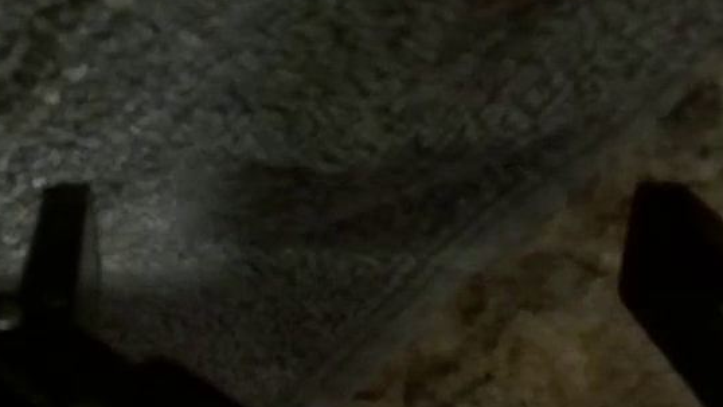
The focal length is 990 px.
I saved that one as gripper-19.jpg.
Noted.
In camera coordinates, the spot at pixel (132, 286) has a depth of seventeen centimetres.
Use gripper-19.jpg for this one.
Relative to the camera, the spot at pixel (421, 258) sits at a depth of eighteen centimetres.
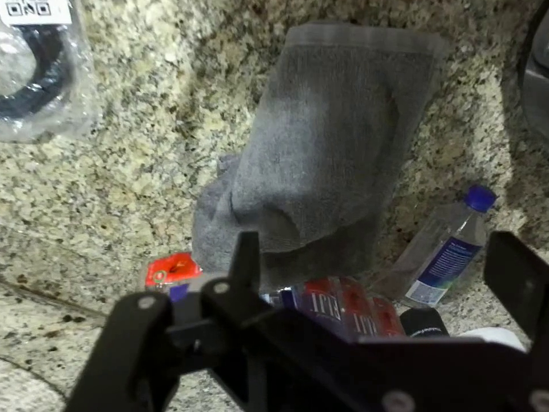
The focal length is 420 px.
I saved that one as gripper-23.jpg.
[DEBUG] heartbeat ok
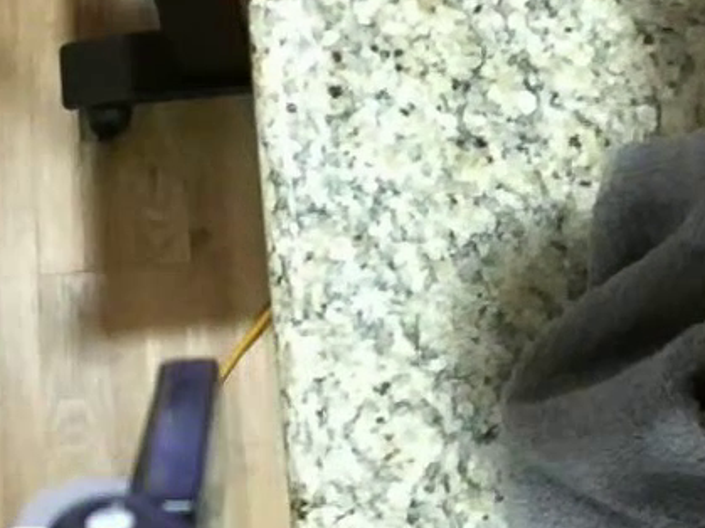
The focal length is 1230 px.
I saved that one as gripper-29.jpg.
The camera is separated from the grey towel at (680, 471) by forty-six centimetres.
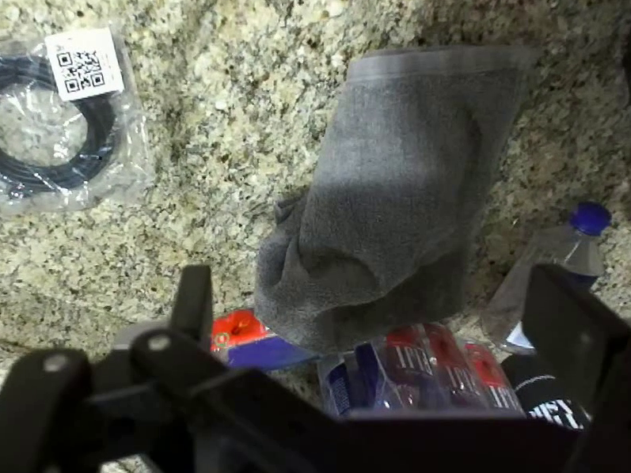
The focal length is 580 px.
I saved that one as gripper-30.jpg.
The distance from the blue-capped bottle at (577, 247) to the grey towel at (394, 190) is twenty-one centimetres.
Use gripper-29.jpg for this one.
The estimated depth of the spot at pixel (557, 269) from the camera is fifty-five centimetres.
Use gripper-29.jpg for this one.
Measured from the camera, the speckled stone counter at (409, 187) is fifty-six centimetres away.
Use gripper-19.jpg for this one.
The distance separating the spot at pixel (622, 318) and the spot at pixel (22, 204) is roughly eleven centimetres.
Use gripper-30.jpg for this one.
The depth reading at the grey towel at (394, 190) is fifty centimetres.
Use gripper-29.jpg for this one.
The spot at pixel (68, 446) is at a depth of one hundred thirty-six centimetres.
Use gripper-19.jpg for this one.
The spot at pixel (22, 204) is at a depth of fifteen centimetres.
